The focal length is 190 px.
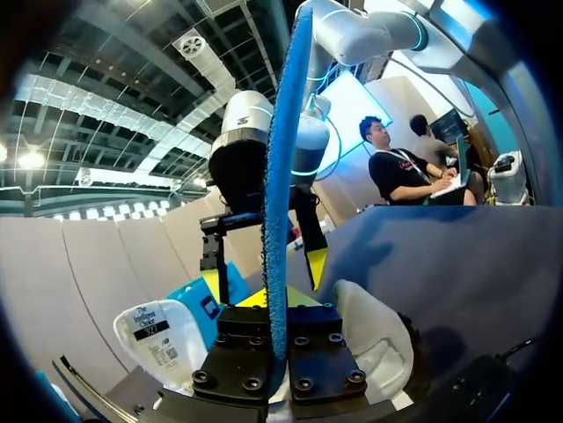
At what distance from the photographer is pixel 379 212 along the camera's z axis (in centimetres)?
68.9

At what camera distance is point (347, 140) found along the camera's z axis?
1.613m

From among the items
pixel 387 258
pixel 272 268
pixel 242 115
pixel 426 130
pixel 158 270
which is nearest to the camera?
pixel 272 268

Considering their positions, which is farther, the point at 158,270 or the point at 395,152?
the point at 158,270

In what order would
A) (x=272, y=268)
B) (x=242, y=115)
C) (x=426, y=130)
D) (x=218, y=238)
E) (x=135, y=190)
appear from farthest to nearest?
(x=135, y=190), (x=426, y=130), (x=242, y=115), (x=218, y=238), (x=272, y=268)

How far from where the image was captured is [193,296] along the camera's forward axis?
388 mm

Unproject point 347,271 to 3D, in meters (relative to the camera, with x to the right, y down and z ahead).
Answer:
(0.152, 0.125, 0.384)

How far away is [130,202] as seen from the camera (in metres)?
5.105

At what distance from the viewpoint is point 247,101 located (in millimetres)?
270

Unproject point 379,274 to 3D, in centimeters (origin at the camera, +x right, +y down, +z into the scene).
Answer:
(18.0, 10.6, 29.0)

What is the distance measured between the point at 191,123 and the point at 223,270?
6229 mm

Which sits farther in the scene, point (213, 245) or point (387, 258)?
point (387, 258)

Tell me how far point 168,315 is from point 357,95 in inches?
73.16

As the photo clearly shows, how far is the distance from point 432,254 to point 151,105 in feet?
19.431

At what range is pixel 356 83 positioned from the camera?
4.164 feet

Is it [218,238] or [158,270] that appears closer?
[218,238]

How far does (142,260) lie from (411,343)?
7.586 feet

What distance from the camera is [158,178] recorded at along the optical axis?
19.352 feet

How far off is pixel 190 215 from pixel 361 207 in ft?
7.401

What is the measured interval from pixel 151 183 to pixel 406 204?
7.409 m

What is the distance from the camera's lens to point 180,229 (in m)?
2.333

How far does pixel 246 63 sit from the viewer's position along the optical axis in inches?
165.46

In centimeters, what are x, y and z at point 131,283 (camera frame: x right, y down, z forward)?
(-150.5, 68.5, 135.2)
